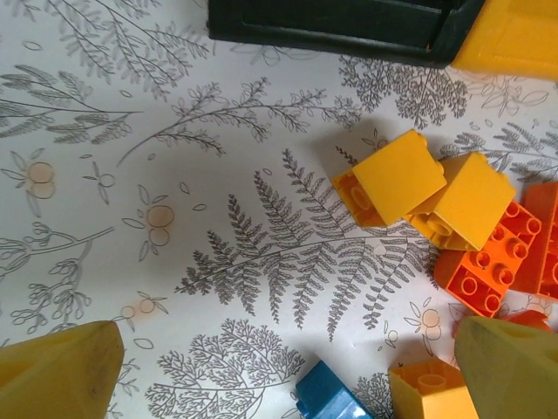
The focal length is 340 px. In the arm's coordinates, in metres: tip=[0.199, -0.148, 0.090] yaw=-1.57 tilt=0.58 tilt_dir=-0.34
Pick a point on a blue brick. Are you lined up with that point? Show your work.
Blue brick: at (330, 396)
Where the gripper would land: (253, 292)
Gap right in the image ≈ 0.030 m
Gap up in the image ≈ -0.042 m
Image right, in the arm's axes = (cos(yaw), sin(yaw)) = (cos(-1.57), sin(-1.57)) = (0.001, -1.000)
Image up, in the arm's axes = (-sin(yaw), cos(yaw)) = (1.000, 0.001)
Move = gap right * image right + gap up * image up = 0.030 * (0.001, -1.000) + (-0.042) * (1.000, 0.001) = (-0.042, -0.030) m
New position = tip + move = (0.199, -0.148) + (-0.042, -0.030) = (0.157, -0.178) m
Distance to move = sqrt((-0.042)^2 + (-0.030)^2) = 0.052 m
Lined up (within 0.02 m)? 0.052 >= 0.02, so no
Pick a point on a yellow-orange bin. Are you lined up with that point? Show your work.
Yellow-orange bin: at (514, 35)
Where the gripper would land: (253, 292)
Gap right in the image ≈ 0.120 m
Gap up in the image ≈ 0.123 m
Image right, in the arm's axes = (cos(yaw), sin(yaw)) = (cos(-1.57), sin(-1.57)) = (0.001, -1.000)
Image up, in the arm's axes = (-sin(yaw), cos(yaw)) = (1.000, 0.001)
Move = gap right * image right + gap up * image up = 0.120 * (0.001, -1.000) + 0.123 * (1.000, 0.001) = (0.123, -0.120) m
New position = tip + move = (0.199, -0.148) + (0.123, -0.120) = (0.322, -0.268) m
Distance to move = sqrt(0.123^2 + (-0.120)^2) = 0.172 m
Lined up (within 0.02 m)? 0.172 >= 0.02, so no
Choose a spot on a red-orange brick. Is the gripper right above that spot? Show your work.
Red-orange brick: at (484, 266)
Where the gripper would land: (253, 292)
Gap right in the image ≈ 0.115 m
Gap up in the image ≈ 0.012 m
Image right, in the arm's axes = (cos(yaw), sin(yaw)) = (cos(-1.57), sin(-1.57)) = (0.001, -1.000)
Image up, in the arm's axes = (-sin(yaw), cos(yaw)) = (1.000, 0.001)
Move = gap right * image right + gap up * image up = 0.115 * (0.001, -1.000) + 0.012 * (1.000, 0.001) = (0.012, -0.115) m
New position = tip + move = (0.199, -0.148) + (0.012, -0.115) = (0.211, -0.263) m
Distance to move = sqrt(0.012^2 + (-0.115)^2) = 0.116 m
Lined up (within 0.02 m)? 0.116 >= 0.02, so no
